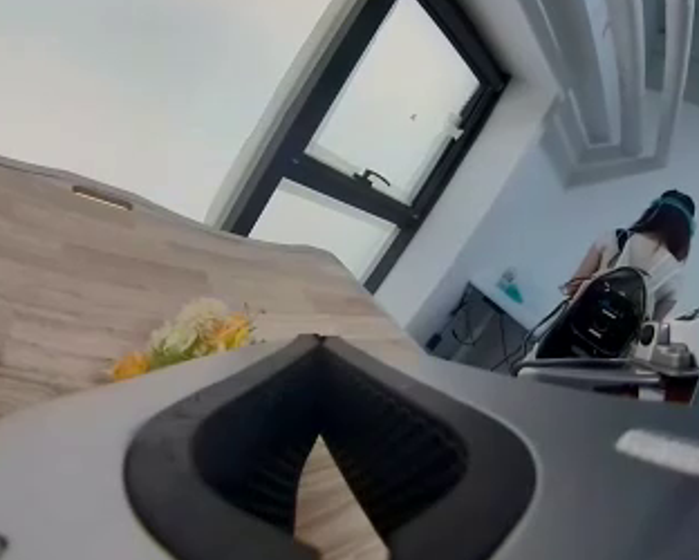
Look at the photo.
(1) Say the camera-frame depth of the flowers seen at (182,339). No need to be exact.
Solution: It's about 34cm away.
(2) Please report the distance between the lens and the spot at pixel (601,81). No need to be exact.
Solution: 131cm.
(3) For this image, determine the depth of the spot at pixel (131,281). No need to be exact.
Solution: Roughly 44cm from the viewpoint.
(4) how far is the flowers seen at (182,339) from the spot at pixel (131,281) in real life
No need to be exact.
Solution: I'd say 17cm.
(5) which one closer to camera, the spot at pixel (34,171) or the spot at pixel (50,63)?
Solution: Looks like the spot at pixel (34,171).
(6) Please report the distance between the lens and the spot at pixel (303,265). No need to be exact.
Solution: I'd estimate 86cm.
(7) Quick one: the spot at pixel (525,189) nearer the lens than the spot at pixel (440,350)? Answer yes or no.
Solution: yes
